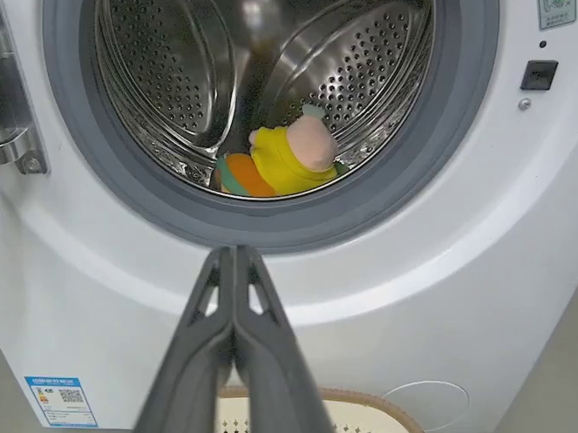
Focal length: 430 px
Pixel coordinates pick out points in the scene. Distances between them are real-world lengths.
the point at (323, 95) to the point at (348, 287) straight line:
389 mm
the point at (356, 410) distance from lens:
472 mm
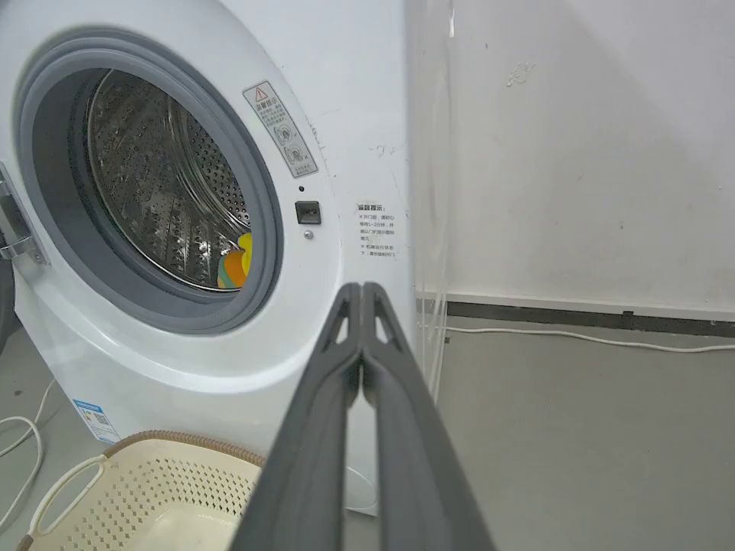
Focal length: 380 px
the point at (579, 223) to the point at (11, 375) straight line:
1423 mm
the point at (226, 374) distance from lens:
487 mm
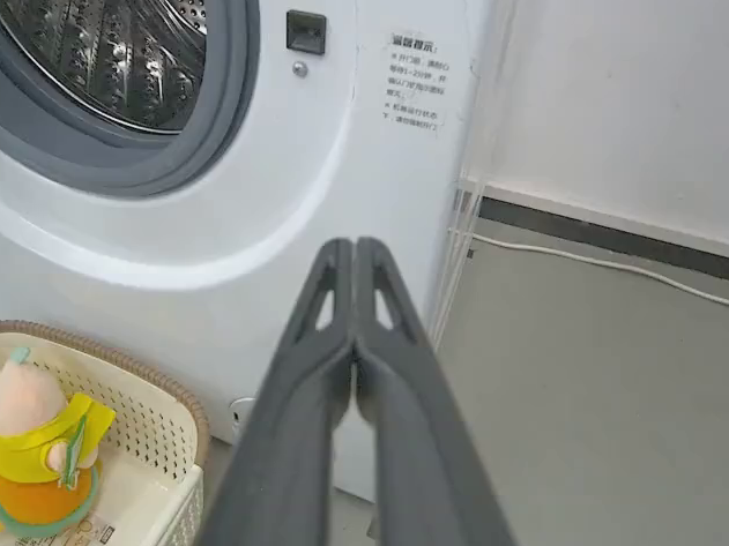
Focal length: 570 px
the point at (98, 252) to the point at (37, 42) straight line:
216 mm
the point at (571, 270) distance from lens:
883 mm
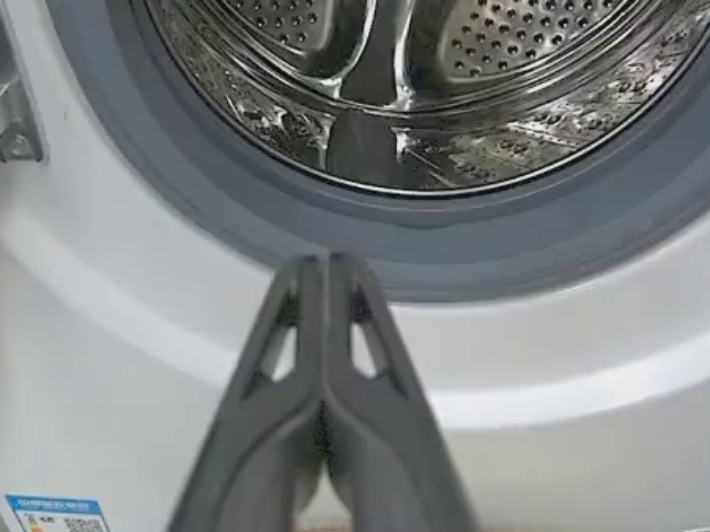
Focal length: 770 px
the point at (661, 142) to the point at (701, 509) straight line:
243 mm
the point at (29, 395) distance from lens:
469 mm
